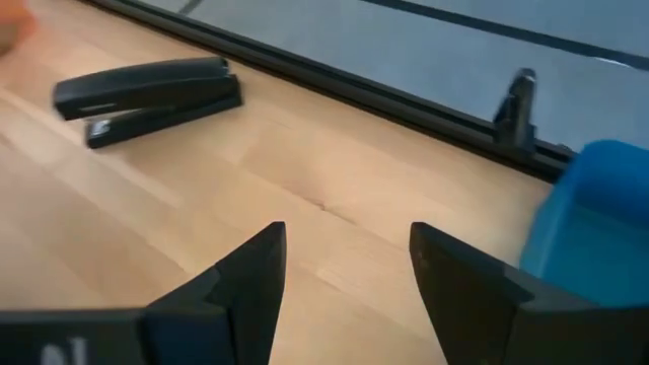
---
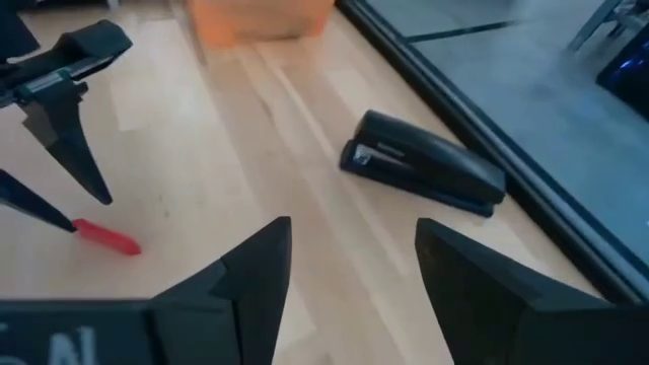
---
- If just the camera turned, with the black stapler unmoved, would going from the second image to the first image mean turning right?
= yes
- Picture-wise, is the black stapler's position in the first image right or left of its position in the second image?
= left
